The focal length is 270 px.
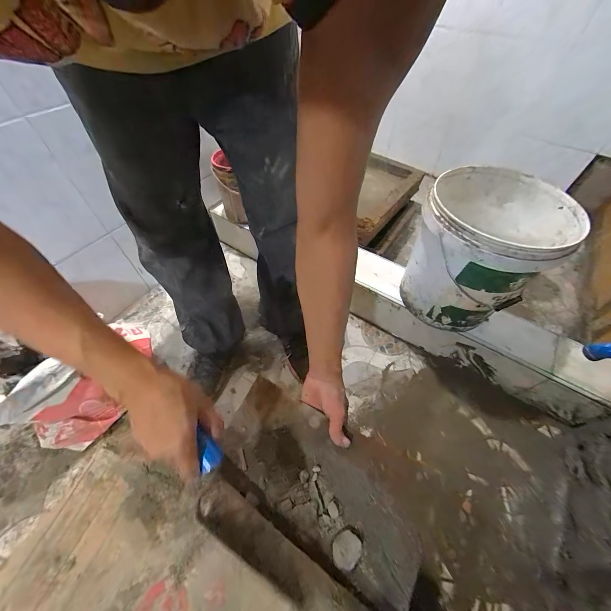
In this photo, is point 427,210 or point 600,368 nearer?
point 427,210

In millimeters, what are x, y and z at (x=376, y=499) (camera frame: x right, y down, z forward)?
(108, 297, 411)

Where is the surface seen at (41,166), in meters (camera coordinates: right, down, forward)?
(-0.595, -0.312, 0.606)

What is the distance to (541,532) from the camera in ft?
2.010

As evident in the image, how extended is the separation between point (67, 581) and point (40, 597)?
28 mm

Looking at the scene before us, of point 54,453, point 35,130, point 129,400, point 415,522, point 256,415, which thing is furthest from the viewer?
point 54,453

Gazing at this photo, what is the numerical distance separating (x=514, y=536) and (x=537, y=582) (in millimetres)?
74

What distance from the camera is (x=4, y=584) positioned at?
0.311m

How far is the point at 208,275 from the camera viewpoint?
0.683 m

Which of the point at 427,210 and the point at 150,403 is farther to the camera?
the point at 427,210

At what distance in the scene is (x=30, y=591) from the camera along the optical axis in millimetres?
311

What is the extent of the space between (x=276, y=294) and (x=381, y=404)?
0.444 meters

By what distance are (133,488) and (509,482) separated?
2.758ft

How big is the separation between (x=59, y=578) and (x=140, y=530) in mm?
92

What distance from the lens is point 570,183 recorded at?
5.099 ft

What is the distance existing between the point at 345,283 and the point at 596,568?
0.719m

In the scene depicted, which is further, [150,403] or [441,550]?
[441,550]

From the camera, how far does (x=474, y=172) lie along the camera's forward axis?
0.702 meters

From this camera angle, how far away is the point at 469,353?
30.78 inches

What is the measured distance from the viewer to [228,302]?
74.2 centimetres

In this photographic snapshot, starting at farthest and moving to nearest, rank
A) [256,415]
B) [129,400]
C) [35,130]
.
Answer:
[35,130] → [256,415] → [129,400]

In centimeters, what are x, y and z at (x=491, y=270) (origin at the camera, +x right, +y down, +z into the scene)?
(38.1, -7.1, 55.0)

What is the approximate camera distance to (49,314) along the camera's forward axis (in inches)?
10.17
